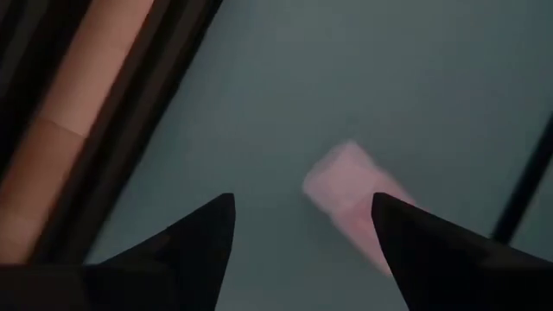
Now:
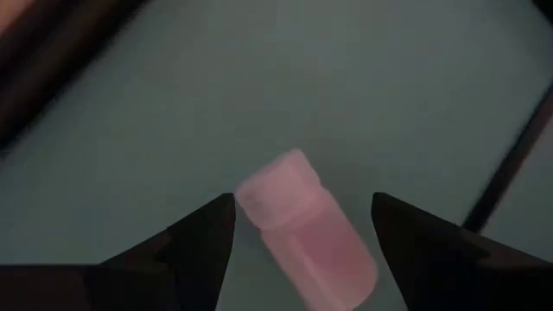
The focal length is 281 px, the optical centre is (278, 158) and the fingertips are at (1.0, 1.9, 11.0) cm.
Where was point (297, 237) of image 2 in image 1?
[363, 217]
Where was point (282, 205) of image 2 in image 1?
[347, 192]
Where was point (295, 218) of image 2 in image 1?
[358, 202]
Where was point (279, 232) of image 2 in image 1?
[348, 214]
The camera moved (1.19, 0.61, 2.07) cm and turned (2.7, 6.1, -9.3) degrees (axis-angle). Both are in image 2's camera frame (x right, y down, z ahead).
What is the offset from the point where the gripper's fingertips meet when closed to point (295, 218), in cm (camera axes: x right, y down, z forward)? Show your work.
Match in image 1: (358, 202)
Lens distortion: small
Corrected for the turn = (358, 202) rotated by (-2.7, -6.1, 9.3) degrees = (318, 224)
Parallax in x = 318 - 295 = 23 px
Pixels from centre = 318 - 278 = 40 px
Depth = (focal length * move right - pixels from centre * move ahead) / parallax = (281 * 1.19 - 40 * 2.07) / 23 = (334.39 - 82.8) / 23 = 251.59 / 23 = 10.9 cm
Right of the camera = (x - centre x) * depth / focal length = (295 - 278) * 10.9 / 281 = 0.7 cm
Down from the camera = (y - centre y) * depth / focal length = (218 - 158) * 10.9 / 281 = 2.3 cm
From the fingertips = (right, down, depth) - fingertips = (0.7, 2.3, 10.9) - (1.0, 1.9, 11.0) = (-0.3, 0.4, -0.1) cm
Between the fingers? yes
